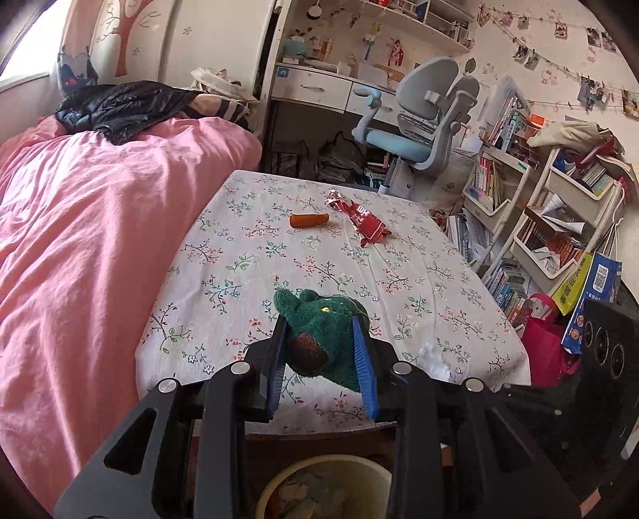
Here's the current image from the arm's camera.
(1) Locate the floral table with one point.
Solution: <248, 280>
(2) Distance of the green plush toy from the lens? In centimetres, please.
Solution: I'd estimate 10.7 cm.
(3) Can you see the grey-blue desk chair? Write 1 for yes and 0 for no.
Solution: 1
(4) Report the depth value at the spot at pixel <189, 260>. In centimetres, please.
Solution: Its depth is about 27.4 cm.
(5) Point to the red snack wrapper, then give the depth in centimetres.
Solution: <362, 218>, 44.7 cm
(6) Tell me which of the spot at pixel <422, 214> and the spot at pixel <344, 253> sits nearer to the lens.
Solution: Looks like the spot at pixel <344, 253>.
